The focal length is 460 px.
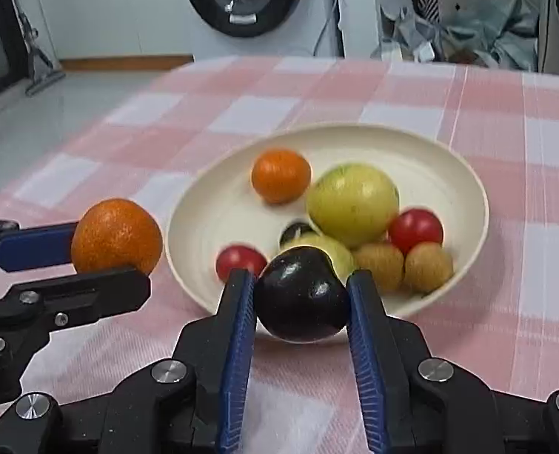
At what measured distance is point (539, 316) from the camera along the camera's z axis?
7.98 inches

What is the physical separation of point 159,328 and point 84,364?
0.163ft

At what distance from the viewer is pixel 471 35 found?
1338mm

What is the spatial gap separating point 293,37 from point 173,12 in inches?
23.35

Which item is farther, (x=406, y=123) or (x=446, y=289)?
(x=406, y=123)

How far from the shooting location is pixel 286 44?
1435 millimetres

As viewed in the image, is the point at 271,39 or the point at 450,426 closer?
the point at 450,426

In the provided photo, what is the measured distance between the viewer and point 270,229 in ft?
0.953

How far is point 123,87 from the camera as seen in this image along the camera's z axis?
1.883 meters

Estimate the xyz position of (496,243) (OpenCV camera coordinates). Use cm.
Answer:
(12.9, 1.2, 24.9)

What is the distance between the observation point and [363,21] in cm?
130.6

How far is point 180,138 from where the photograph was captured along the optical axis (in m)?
0.420

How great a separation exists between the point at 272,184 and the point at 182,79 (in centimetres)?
32.4

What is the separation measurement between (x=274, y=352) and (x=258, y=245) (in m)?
0.079

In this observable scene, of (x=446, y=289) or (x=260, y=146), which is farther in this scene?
(x=260, y=146)

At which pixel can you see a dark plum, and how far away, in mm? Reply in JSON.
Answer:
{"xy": [304, 294], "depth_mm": 113}

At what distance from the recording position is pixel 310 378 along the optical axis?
0.681 feet

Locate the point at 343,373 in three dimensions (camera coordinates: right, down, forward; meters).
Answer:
(0.030, 0.070, 0.206)
